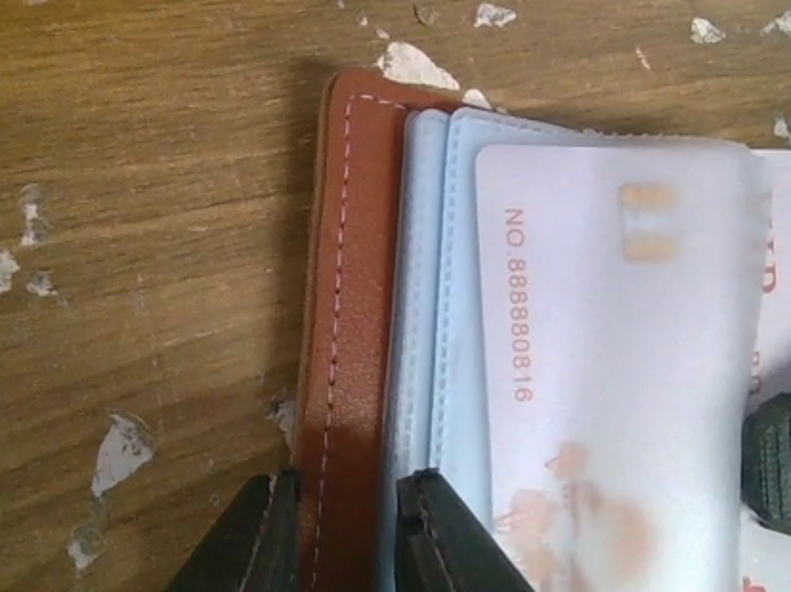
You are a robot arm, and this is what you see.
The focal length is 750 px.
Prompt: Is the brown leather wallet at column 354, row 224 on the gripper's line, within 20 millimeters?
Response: no

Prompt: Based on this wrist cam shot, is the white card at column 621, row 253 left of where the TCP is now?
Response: no

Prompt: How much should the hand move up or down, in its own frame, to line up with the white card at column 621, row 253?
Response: Move the gripper 0.025 meters up.

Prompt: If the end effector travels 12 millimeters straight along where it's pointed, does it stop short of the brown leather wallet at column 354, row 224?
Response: yes

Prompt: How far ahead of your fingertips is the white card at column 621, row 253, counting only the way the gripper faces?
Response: That'd be 0.029 meters.

